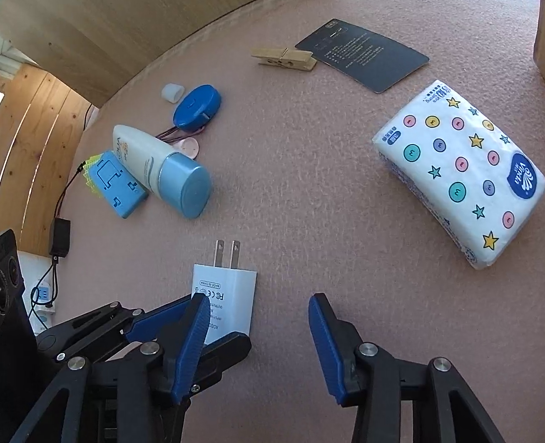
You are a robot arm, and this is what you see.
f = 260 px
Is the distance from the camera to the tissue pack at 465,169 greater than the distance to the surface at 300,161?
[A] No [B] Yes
A
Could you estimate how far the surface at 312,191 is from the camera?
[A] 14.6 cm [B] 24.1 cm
A
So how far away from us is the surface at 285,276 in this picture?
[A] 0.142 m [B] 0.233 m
A
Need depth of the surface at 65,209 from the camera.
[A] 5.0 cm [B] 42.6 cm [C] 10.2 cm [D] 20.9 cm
B
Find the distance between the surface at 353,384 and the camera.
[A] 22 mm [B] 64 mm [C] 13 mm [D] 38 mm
B
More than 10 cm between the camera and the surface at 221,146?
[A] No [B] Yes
B
